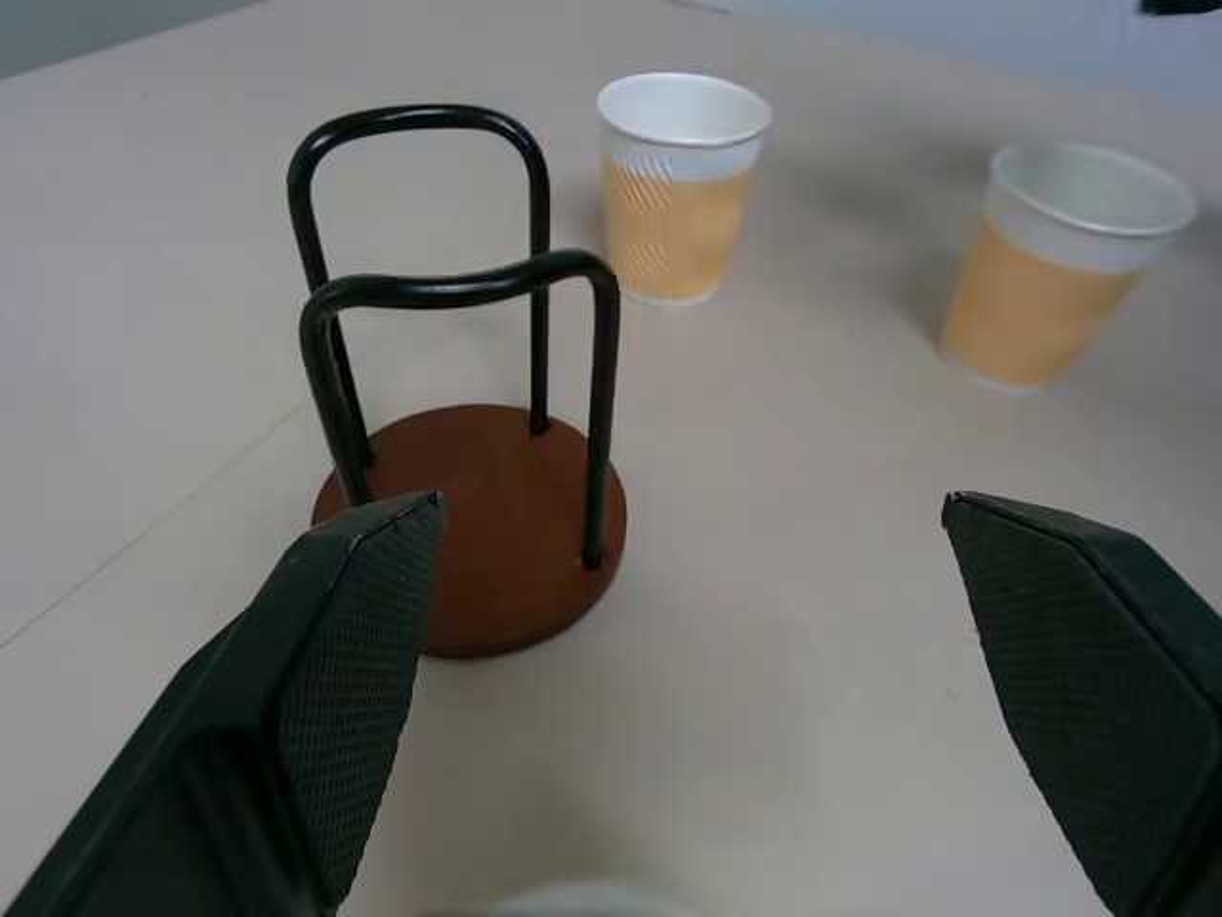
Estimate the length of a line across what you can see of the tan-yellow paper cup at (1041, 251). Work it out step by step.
True size ~ 6.6 cm
Edges: (985, 204), (1114, 312)
Size in pixels = sqrt((1114 - 985)**2 + (312 - 204)**2) = 168 px
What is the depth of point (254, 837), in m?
0.061
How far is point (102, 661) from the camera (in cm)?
22.3
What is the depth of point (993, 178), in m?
0.294
